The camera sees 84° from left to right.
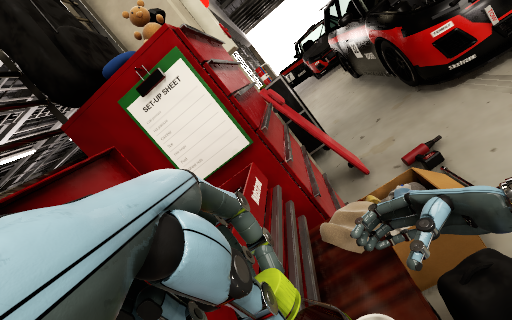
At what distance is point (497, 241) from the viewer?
3.791 ft

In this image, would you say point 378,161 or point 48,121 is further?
point 48,121

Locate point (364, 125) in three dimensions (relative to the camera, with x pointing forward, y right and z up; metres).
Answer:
(3.185, 1.222, 0.389)

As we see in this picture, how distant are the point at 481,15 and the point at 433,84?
62.2 cm

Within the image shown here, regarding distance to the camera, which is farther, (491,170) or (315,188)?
(491,170)

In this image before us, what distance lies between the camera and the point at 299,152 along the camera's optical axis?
1.209 metres

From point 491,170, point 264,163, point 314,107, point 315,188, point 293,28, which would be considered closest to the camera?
point 264,163

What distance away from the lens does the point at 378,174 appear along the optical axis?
7.104ft

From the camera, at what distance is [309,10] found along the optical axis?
883.45 inches

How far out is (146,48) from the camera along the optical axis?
28.96 inches

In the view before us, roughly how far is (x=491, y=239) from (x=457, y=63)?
5.902 ft

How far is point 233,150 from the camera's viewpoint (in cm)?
78.9

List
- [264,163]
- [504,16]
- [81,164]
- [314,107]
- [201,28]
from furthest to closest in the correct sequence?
[314,107]
[504,16]
[201,28]
[264,163]
[81,164]

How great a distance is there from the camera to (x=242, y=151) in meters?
0.802

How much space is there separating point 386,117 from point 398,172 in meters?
1.136

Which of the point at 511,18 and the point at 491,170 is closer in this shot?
the point at 491,170

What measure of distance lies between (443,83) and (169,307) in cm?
325.0

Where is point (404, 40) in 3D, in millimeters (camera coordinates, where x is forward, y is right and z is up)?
(2607, 1369, 1102)

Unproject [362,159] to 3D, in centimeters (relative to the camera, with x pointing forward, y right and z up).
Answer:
(254.5, 95.8, 0.4)

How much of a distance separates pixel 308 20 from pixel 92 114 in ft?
81.822

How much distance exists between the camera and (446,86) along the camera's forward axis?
2604mm

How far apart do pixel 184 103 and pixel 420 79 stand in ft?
9.572

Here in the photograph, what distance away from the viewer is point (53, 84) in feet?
2.828
